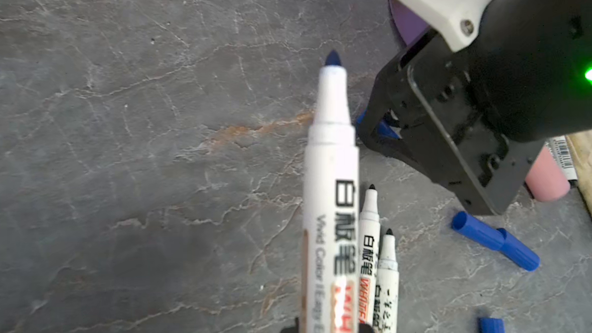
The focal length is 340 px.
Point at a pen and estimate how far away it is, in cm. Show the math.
Location: (329, 182)
Edges: (302, 256), (357, 256)
Apparent span = 357 - 302 = 55 px
Real span ≈ 1.2 cm
Depth = focal length × real span / apparent span = 340 × 1.2 / 55 = 7.4 cm
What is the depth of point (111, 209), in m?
0.16
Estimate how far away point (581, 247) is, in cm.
27.9
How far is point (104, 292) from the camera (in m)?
0.15
